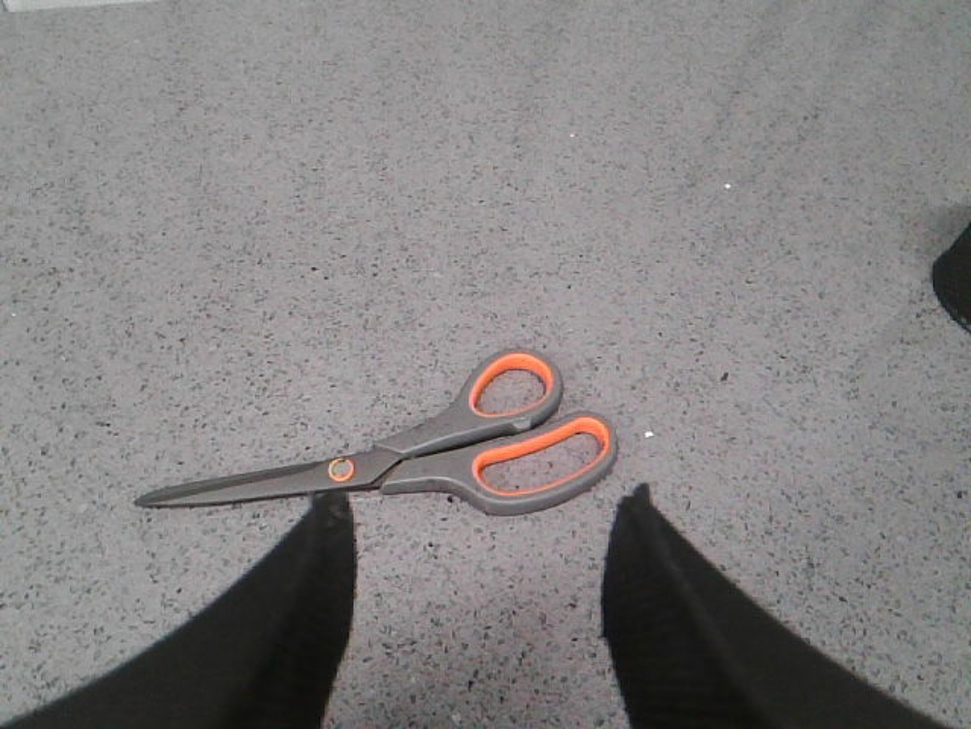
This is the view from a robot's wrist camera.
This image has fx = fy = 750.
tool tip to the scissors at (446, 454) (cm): 21
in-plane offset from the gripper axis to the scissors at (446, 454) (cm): 1 to the left, 9 down
